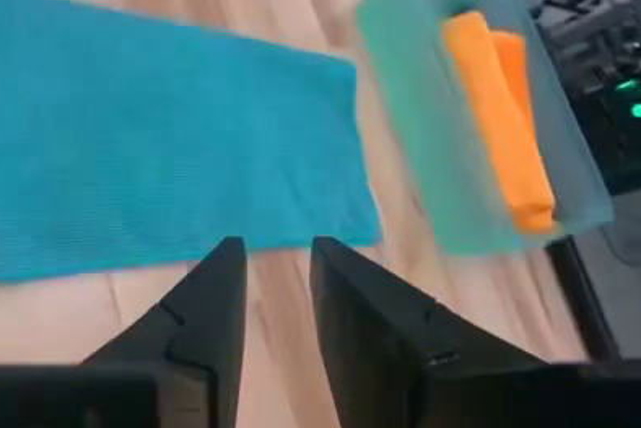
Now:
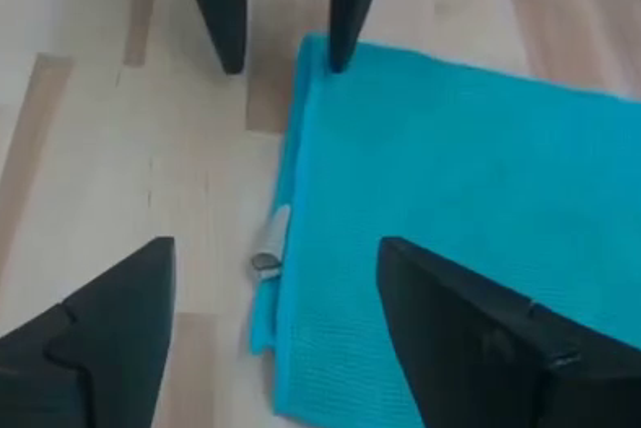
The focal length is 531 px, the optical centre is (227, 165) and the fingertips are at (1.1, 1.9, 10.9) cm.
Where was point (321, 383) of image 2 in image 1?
out of view
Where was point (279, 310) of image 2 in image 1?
out of view
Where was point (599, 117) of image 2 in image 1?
[164, 39]
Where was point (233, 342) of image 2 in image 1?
out of view
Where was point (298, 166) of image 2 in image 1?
out of view
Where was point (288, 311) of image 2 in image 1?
out of view
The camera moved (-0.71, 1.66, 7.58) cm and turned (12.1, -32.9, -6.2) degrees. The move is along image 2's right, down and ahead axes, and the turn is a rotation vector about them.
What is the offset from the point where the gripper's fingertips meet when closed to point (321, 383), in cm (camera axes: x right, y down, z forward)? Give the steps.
Match in image 1: out of view, so can't triangulate
Depth ≈ 16.2 cm
Right of the camera = (x − centre x) × depth ÷ focal length = (321 − 227) × 16.2 ÷ 531 = 2.9 cm
Down from the camera = (y − centre y) × depth ÷ focal length = (383 − 165) × 16.2 ÷ 531 = 6.7 cm
From the fingertips = (right, down, depth) − fingertips = (2.9, 6.7, 16.2) − (1.1, 1.9, 10.9) = (1.8, 4.8, 5.3) cm
Between the fingers? no
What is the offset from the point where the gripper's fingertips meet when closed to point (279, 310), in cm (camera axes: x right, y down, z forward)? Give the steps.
Match in image 1: out of view, so can't triangulate
Depth ≈ 17.2 cm
Right of the camera = (x − centre x) × depth ÷ focal length = (279 − 227) × 17.2 ÷ 531 = 1.7 cm
Down from the camera = (y − centre y) × depth ÷ focal length = (310 − 165) × 17.2 ÷ 531 = 4.7 cm
From the fingertips = (right, down, depth) − fingertips = (1.7, 4.7, 17.2) − (1.1, 1.9, 10.9) = (0.6, 2.8, 6.3) cm
Between the fingers? no
